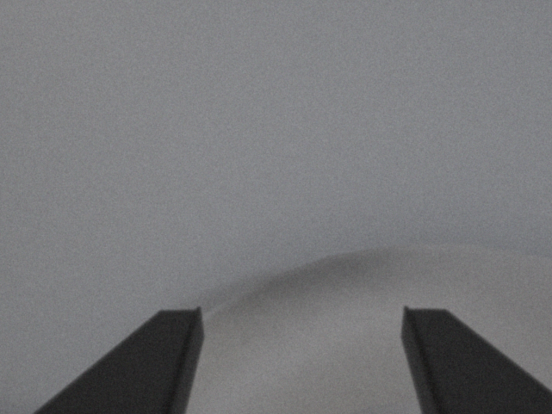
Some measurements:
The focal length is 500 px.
1. How far from the camera would you say the point at (275, 73) is? Reply in plain English.
From where the picture was taken, the point at (275, 73) is about 0.187 m away.
2. Depth of the point at (174, 175) from the viewer? Reply in plain English.
The depth of the point at (174, 175) is 0.187 m.
3. From this vantage point, how far off is the point at (475, 200)? Reply in plain English.
The distance from the camera to the point at (475, 200) is 0.175 m.
4. the depth at the point at (209, 194)? Reply in plain English.
From where the picture was taken, the point at (209, 194) is about 0.185 m away.
5. Using depth, how far is the point at (431, 131) from the point at (245, 398)? Reply in plain English.
The straight-line distance between the point at (431, 131) and the point at (245, 398) is 0.113 m.
6. Estimate how far from the lens the point at (419, 15) is. Reply in plain English.
Seen from the camera, the point at (419, 15) lies at a depth of 0.183 m.
7. Estimate depth: the point at (245, 398). Reply in plain English.
The depth of the point at (245, 398) is 0.166 m.
